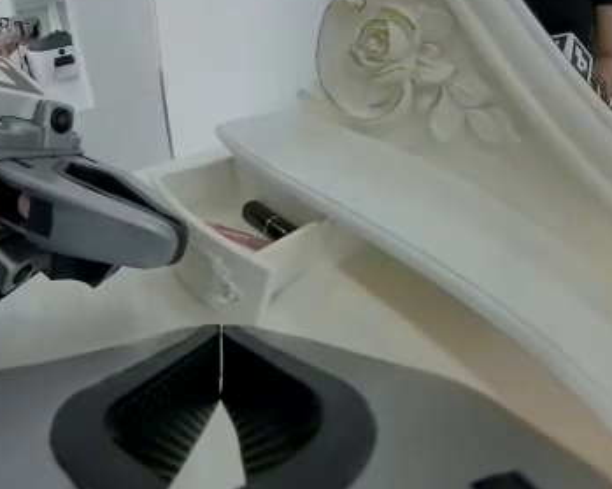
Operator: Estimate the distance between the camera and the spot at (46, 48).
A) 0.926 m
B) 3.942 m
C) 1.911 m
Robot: A
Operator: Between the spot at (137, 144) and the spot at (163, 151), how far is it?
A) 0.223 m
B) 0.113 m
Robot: B
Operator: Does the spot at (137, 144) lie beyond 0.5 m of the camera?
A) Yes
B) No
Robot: A
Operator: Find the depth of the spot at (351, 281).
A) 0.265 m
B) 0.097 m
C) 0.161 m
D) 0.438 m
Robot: A
